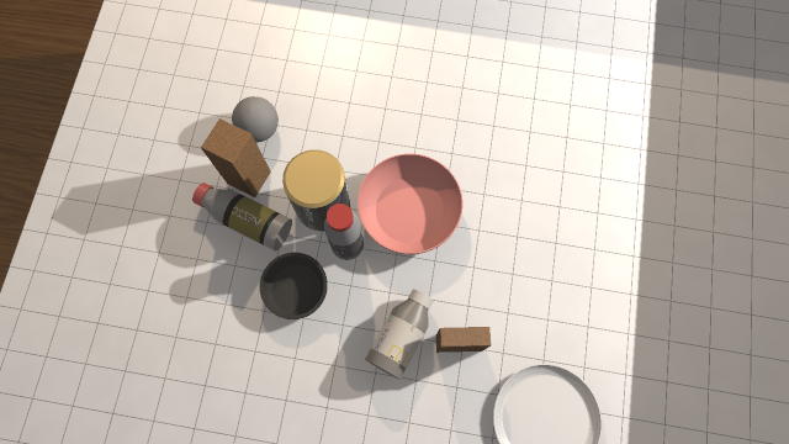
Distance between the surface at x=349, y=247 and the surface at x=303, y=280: 0.09 m
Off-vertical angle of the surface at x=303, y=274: 89 deg
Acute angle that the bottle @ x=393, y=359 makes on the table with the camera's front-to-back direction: 29 deg
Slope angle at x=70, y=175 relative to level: 0 deg
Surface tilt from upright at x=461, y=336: 90 deg
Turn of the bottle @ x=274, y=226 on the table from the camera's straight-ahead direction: 64 deg
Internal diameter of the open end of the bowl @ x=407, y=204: 0.13 m
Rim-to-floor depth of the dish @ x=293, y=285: 0.02 m
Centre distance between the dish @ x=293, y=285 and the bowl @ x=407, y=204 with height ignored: 0.18 m
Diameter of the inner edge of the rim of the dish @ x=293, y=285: 0.08 m
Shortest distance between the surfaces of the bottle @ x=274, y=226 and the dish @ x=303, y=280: 0.01 m
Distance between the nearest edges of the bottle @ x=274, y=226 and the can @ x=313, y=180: 0.01 m
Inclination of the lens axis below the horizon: 74 deg
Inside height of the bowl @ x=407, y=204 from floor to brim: 0.03 m
